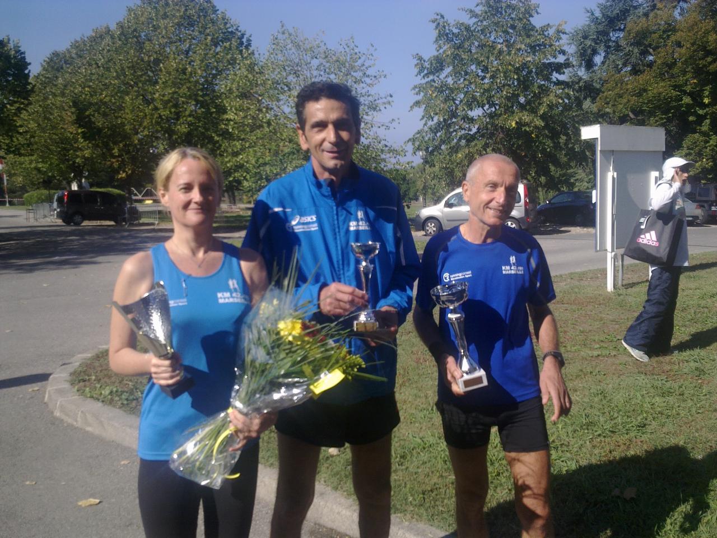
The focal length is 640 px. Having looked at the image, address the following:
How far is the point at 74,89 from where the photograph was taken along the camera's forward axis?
1369 inches

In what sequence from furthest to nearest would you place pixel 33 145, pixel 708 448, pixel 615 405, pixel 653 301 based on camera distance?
pixel 33 145 → pixel 653 301 → pixel 615 405 → pixel 708 448

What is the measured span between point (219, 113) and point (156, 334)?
99.3ft

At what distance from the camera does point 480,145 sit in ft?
88.1

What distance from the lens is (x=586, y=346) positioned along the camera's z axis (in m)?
7.15

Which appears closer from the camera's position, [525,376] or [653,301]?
[525,376]

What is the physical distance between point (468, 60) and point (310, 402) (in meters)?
26.0

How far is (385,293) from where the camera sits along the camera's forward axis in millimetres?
2748

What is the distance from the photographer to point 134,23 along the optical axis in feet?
133

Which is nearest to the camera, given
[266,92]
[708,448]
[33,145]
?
[708,448]

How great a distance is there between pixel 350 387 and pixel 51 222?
136ft

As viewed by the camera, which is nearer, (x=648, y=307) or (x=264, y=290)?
(x=264, y=290)

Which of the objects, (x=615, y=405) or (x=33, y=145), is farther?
(x=33, y=145)

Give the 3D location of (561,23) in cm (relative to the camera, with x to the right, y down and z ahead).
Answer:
(845, -1022, 2652)

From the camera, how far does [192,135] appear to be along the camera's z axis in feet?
99.5

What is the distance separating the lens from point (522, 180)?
85.3 ft

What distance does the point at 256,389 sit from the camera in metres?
2.22

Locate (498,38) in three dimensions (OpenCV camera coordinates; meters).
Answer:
(5.92, -9.71, 26.89)

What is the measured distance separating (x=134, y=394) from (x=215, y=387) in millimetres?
3982

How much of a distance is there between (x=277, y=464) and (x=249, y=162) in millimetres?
16871

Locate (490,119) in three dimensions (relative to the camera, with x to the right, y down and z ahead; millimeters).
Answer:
(5543, -6269, 26656)

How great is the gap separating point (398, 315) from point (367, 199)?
20.6 inches

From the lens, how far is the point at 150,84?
3203cm
